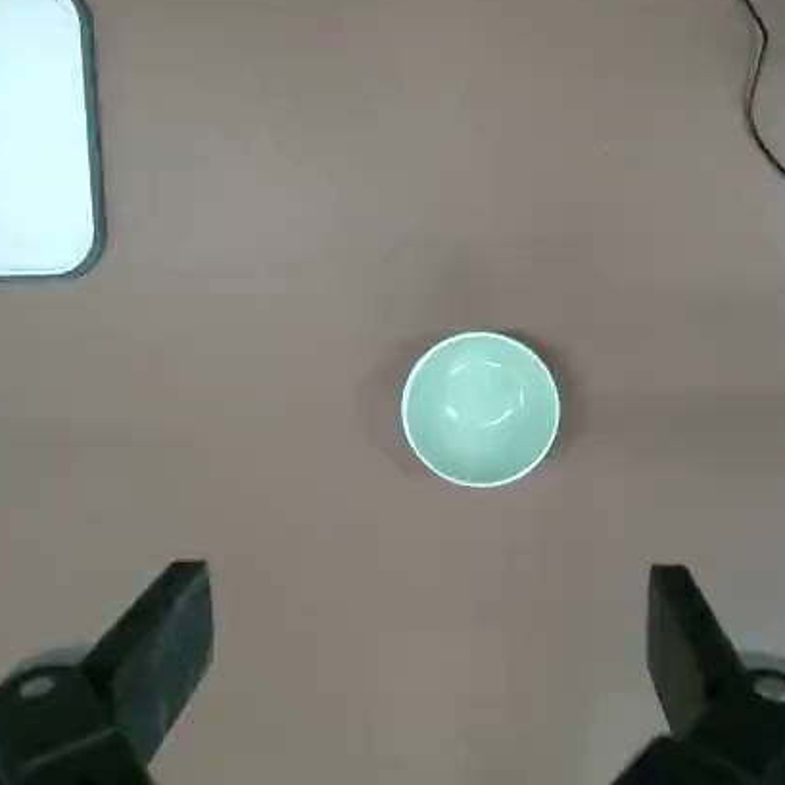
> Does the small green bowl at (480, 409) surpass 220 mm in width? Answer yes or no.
no
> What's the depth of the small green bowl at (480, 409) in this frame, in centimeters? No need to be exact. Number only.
61
